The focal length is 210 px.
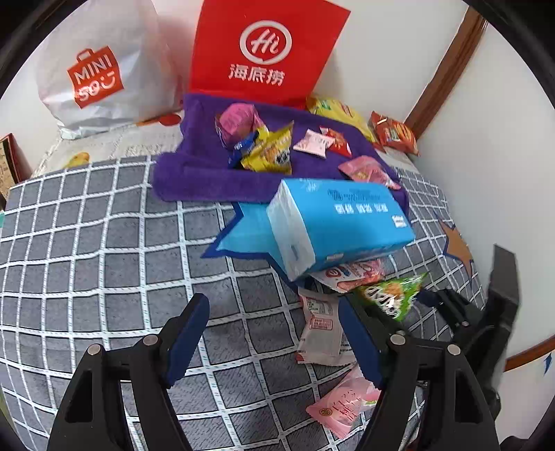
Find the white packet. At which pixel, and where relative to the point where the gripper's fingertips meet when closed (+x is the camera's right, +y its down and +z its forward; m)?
[320, 326], offset (0.040, 0.038, 0.039)

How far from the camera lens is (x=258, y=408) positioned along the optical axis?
0.131 meters

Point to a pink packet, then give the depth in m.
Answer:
[343,402], 0.136 m

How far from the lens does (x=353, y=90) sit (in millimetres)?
442

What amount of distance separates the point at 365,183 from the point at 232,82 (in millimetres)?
276

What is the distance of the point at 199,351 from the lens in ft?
0.480

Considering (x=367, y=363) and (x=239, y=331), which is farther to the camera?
(x=239, y=331)

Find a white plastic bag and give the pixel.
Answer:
(100, 69)

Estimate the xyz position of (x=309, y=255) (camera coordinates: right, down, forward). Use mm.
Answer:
(29, 12, 171)

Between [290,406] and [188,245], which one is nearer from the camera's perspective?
[290,406]

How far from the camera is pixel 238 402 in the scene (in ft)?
0.425

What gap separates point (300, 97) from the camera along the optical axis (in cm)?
33.3

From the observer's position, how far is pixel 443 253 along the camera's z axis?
1.022 ft

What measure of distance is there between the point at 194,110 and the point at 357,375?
0.388m

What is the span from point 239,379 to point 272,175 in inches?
7.76

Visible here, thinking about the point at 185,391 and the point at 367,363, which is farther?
the point at 185,391

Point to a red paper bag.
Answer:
[263,51]

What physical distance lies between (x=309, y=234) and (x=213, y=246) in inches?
3.60

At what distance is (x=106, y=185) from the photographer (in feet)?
0.624

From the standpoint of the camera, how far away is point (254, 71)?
275mm

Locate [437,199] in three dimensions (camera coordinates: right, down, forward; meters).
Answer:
(0.428, -0.110, 0.430)

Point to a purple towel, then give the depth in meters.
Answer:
[194, 173], 0.193 meters
